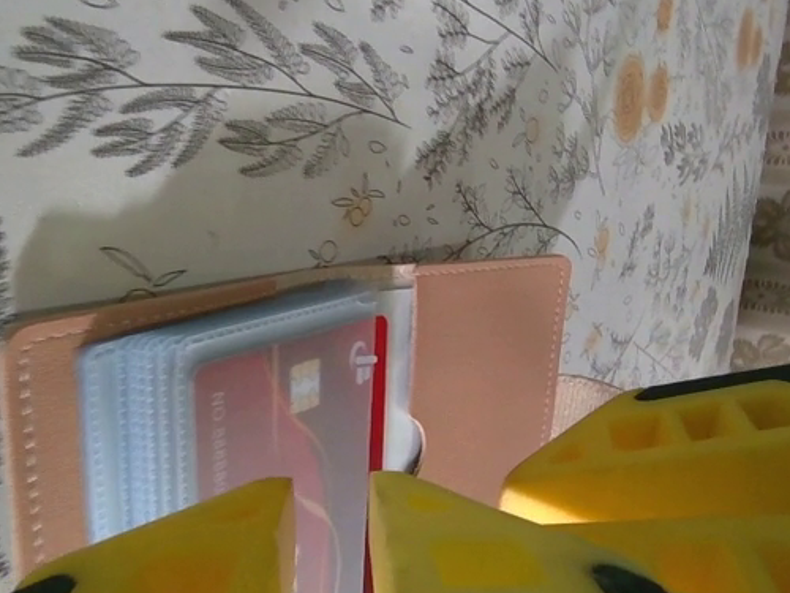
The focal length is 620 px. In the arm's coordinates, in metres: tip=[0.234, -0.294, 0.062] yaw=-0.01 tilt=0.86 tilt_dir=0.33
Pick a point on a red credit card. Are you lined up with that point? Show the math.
Red credit card: at (286, 408)
Where the gripper would land if lowered vertically: (213, 446)
Offset right in the image ~ 0.019 m
Offset up in the image ~ 0.002 m
Image right, in the arm's axes = (cos(yaw), sin(yaw)) = (cos(-0.01), sin(-0.01)) = (1.000, -0.010)
Image up, in the arm's axes = (-sin(yaw), cos(yaw)) = (0.010, 1.000)
Move = offset right * image right + offset up * image up = 0.019 * (1.000, -0.010) + 0.002 * (0.010, 1.000) = (0.019, 0.002) m
New position = tip + move = (0.234, -0.294) + (0.019, 0.002) = (0.253, -0.292) m
Length of the move = sqrt(0.019**2 + 0.002**2) = 0.019 m
Lined up (within 0.02 m)? 0.019 < 0.02, so yes
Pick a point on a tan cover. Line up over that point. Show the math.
Tan cover: at (490, 317)
Where the gripper would land if lowered vertically: (213, 446)
Offset right in the image ~ 0.115 m
Offset up in the image ~ 0.000 m
Image right, in the arm's axes = (cos(yaw), sin(yaw)) = (cos(-0.01), sin(-0.01)) = (1.000, -0.010)
Image up, in the arm's axes = (-sin(yaw), cos(yaw)) = (0.010, 1.000)
Move = offset right * image right + offset up * image up = 0.115 * (1.000, -0.010) + 0.000 * (0.010, 1.000) = (0.115, -0.001) m
New position = tip + move = (0.234, -0.294) + (0.115, -0.001) = (0.349, -0.295) m
Length of the move = sqrt(0.115**2 + (-0.001)**2) = 0.115 m
Lined up to begin with (within 0.02 m)? 0.115 >= 0.02, so no
